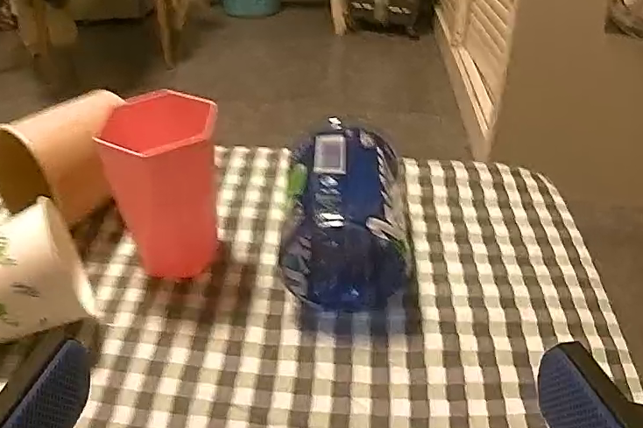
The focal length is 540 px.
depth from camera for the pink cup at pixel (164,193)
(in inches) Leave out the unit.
10.5

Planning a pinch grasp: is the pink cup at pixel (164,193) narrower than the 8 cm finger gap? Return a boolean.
True

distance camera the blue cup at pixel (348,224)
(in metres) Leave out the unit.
0.254

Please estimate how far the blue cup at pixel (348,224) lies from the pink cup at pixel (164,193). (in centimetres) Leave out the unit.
9.4

